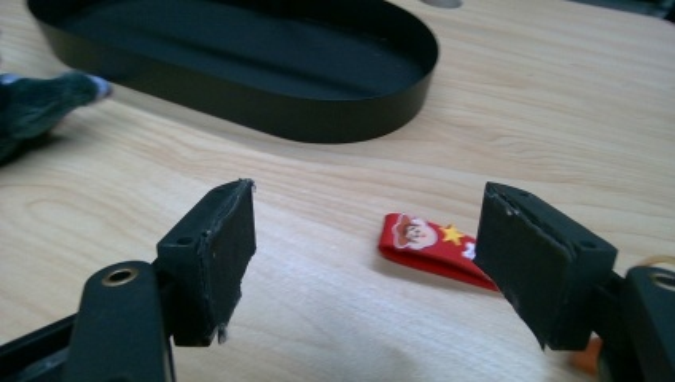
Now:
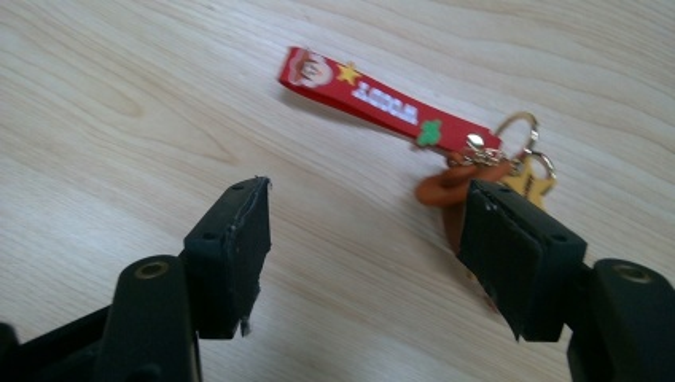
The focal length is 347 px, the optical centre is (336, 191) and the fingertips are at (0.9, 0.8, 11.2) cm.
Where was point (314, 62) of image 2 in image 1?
[416, 226]
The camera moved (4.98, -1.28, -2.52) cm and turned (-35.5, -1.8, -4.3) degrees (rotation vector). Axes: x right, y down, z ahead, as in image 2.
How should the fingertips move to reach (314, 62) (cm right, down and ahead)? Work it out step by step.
In image 1: (416, 226)
Lens distortion: small
Without the rotation = (416, 226) rotated by (35.5, 1.8, 4.3) degrees = (446, 0)
Shift in x = 446 - 314 = 132 px
Pixels from centre = 446 - 336 = 110 px
Depth = (focal length · move right - pixels from centre · move ahead) / shift = (347 · 4.98 - 110 · (-2.52)) / 132 = (1728.06 - (-277.2)) / 132 = 2005.26 / 132 = 15.2 cm
Right of the camera = (x - centre x) · depth / focal length = (314 - 336) · 15.2 / 347 = -1.0 cm
Down from the camera = (y - centre y) · depth / focal length = (62 - 191) · 15.2 / 347 = -5.7 cm
From the fingertips = (right, down, depth) - fingertips = (-1.0, -5.7, 15.2) - (0.9, 0.8, 11.2) = (-1.9, -6.5, 4.0) cm
Between the fingers? no
